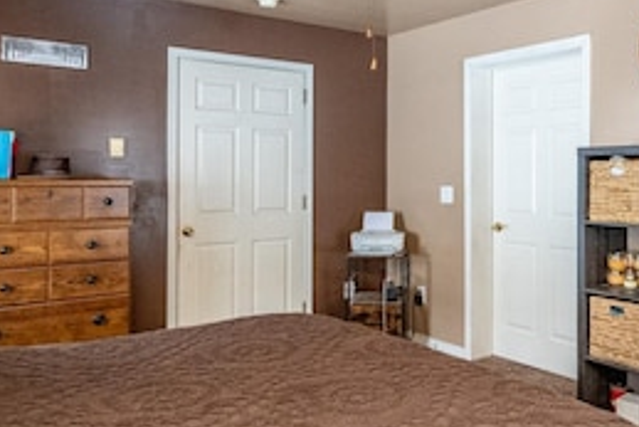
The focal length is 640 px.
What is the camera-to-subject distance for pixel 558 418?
139 cm

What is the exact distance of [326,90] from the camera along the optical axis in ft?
15.8

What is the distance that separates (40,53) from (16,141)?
526 millimetres

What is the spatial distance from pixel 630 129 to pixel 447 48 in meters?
1.62

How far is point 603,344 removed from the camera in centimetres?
299

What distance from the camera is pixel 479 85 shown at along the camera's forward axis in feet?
14.0

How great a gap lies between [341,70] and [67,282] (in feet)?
7.90

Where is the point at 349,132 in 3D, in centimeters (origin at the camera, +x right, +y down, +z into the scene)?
(27, -63, 489)

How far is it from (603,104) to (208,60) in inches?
99.7

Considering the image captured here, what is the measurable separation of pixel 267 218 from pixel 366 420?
327cm

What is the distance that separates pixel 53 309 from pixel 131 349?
5.14 ft

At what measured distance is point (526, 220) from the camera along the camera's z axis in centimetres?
416

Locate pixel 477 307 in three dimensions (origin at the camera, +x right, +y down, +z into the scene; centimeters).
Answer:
(114, 65, 441)

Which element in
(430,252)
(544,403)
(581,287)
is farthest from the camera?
(430,252)

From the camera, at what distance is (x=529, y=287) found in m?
4.19

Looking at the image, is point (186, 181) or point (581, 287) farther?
point (186, 181)

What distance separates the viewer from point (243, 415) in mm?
1501

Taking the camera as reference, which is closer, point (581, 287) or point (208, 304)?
point (581, 287)

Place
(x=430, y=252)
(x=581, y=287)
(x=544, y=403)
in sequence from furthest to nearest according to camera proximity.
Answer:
(x=430, y=252), (x=581, y=287), (x=544, y=403)

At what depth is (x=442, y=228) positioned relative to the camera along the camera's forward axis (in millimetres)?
4578

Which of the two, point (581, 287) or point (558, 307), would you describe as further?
point (558, 307)

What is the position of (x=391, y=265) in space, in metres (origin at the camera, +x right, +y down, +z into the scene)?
(0.58, 0.38, 4.83)

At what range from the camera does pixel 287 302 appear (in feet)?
15.4
